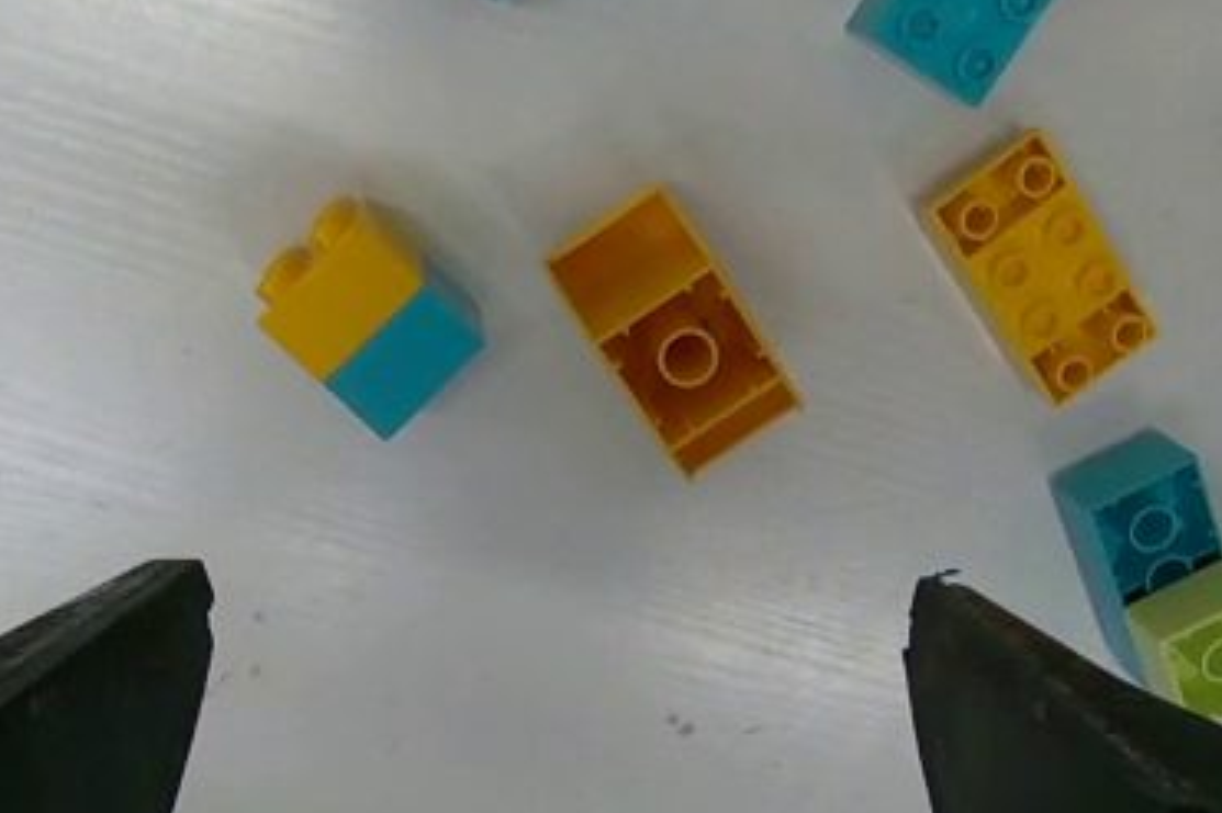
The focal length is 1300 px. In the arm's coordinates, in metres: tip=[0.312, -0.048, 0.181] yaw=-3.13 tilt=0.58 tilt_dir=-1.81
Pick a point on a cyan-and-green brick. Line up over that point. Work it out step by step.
Cyan-and-green brick: pixel (1174, 571)
Where the gripper would land: (474, 329)
Error right in the image ≈ 0.181 m
Error up in the image ≈ -0.073 m
Image right, in the arm's axes = (cos(yaw), sin(yaw)) = (cos(-3.13), sin(-3.13)) = (-1.000, -0.012)
Image up, in the arm's axes = (-sin(yaw), cos(yaw)) = (0.012, -1.000)
Move = error right · image right + error up · image up = 0.181 · (-1.000, -0.012) + (-0.073) · (0.012, -1.000) = (-0.182, 0.071) m
New position = tip + move = (0.312, -0.048) + (-0.182, 0.071) = (0.130, 0.023) m
Length of the move = √((-0.182)² + 0.071²) = 0.195 m
Lined up already (within 0.02 m)? 0.195 ≥ 0.02, so no
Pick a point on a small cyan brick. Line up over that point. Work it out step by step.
Small cyan brick: pixel (953, 4)
Where the gripper would land: (474, 329)
Error right in the image ≈ 0.106 m
Error up in the image ≈ 0.068 m
Image right, in the arm's axes = (cos(yaw), sin(yaw)) = (cos(-3.13), sin(-3.13)) = (-1.000, -0.012)
Image up, in the arm's axes = (-sin(yaw), cos(yaw)) = (0.012, -1.000)
Move = error right · image right + error up · image up = 0.106 · (-1.000, -0.012) + 0.068 · (0.012, -1.000) = (-0.105, -0.069) m
New position = tip + move = (0.312, -0.048) + (-0.105, -0.069) = (0.207, -0.117) m
Length of the move = √((-0.105)² + (-0.069)²) = 0.126 m
Lined up already (within 0.02 m)? 0.126 ≥ 0.02, so no
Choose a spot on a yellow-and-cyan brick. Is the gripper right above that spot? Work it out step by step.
Yellow-and-cyan brick: pixel (367, 314)
Where the gripper would land: (474, 329)
Error right in the image ≈ -0.023 m
Error up in the image ≈ 0.004 m
Image right, in the arm's axes = (cos(yaw), sin(yaw)) = (cos(-3.13), sin(-3.13)) = (-1.000, -0.012)
Image up, in the arm's axes = (-sin(yaw), cos(yaw)) = (0.012, -1.000)
Move = error right · image right + error up · image up = -0.023 · (-1.000, -0.012) + 0.004 · (0.012, -1.000) = (0.023, -0.004) m
New position = tip + move = (0.312, -0.048) + (0.023, -0.004) = (0.335, -0.052) m
Length of the move = √(0.023² + (-0.004)²) = 0.023 m
Lined up (within 0.02 m)? 0.023 ≥ 0.02, so no
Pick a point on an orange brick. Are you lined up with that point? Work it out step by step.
Orange brick: pixel (673, 330)
Where the gripper would land: (474, 329)
Error right in the image ≈ 0.041 m
Error up in the image ≈ 0.001 m
Image right, in the arm's axes = (cos(yaw), sin(yaw)) = (cos(-3.13), sin(-3.13)) = (-1.000, -0.012)
Image up, in the arm's axes = (-sin(yaw), cos(yaw)) = (0.012, -1.000)
Move = error right · image right + error up · image up = 0.041 · (-1.000, -0.012) + 0.001 · (0.012, -1.000) = (-0.041, -0.001) m
New position = tip + move = (0.312, -0.048) + (-0.041, -0.001) = (0.271, -0.049) m
Length of the move = √((-0.041)² + (-0.001)²) = 0.041 m
Lined up (within 0.02 m)? 0.041 ≥ 0.02, so no
